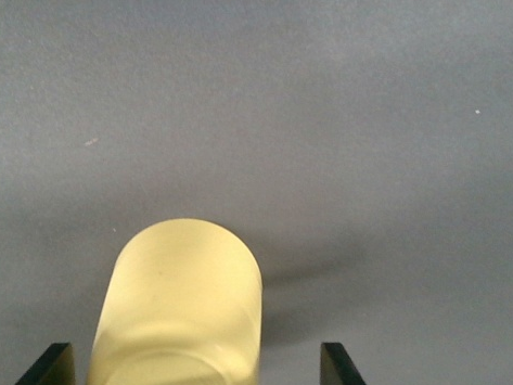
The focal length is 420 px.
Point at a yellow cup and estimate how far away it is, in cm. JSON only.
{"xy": [174, 371], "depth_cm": 12.3}
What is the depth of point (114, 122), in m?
0.188
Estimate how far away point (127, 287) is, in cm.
15.5
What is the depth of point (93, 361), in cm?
13.4
